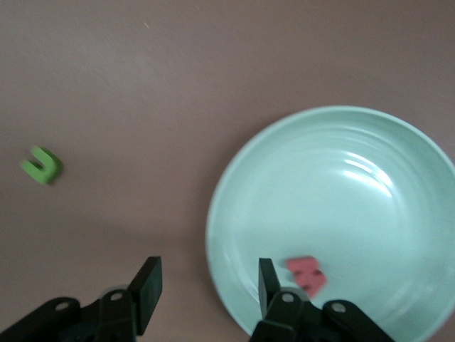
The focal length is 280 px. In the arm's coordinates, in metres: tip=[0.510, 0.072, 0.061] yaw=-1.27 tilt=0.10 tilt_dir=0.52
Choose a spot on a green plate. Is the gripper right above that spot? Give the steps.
Green plate: at (346, 187)
Where the gripper would land: (215, 250)
Gap right in the image ≈ 0.105 m
Gap up in the image ≈ 0.046 m
Image right, in the arm's axes = (cos(yaw), sin(yaw)) = (cos(-1.27), sin(-1.27)) = (0.296, -0.955)
Image up, in the arm's axes = (-sin(yaw), cos(yaw)) = (0.955, 0.296)
Move = gap right × image right + gap up × image up = 0.105 × (0.296, -0.955) + 0.046 × (0.955, 0.296) = (0.075, -0.087) m
Goal = tip + move = (0.510, 0.072) + (0.075, -0.087) = (0.585, -0.015) m
Distance to move = √(0.075² + (-0.087)²) = 0.115 m
Lined up (within 0.02 m)? 0.115 ≥ 0.02, so no
